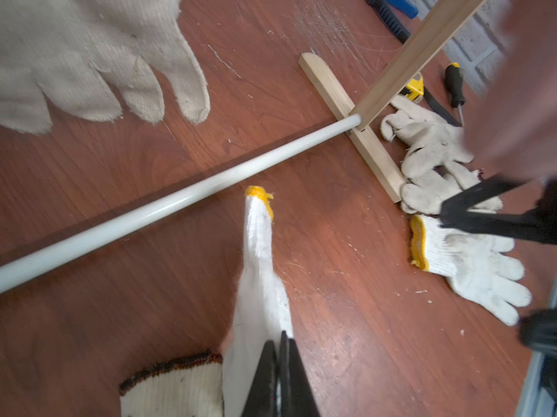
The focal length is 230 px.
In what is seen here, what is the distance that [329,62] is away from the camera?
0.351 metres

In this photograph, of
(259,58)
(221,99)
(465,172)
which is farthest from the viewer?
(465,172)

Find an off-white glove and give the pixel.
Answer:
[258,260]

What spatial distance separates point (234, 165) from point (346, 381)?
22.2 centimetres

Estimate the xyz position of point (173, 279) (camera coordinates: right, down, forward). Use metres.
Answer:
(-0.085, 0.055, 0.191)

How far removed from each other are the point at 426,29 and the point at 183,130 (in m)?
0.239

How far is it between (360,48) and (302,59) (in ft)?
0.455

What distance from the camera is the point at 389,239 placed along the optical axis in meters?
0.285

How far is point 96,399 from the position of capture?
6.05 inches

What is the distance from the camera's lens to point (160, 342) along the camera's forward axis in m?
0.174

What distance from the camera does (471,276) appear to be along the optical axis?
29.7 cm

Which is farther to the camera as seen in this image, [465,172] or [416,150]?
[465,172]

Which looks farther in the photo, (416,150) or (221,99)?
(416,150)

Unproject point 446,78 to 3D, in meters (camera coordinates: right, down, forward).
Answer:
(0.324, -0.236, 0.456)

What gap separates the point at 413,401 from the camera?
22.9 centimetres

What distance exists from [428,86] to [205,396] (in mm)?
540

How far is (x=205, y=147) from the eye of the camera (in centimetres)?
23.7

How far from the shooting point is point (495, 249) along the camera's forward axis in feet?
1.114
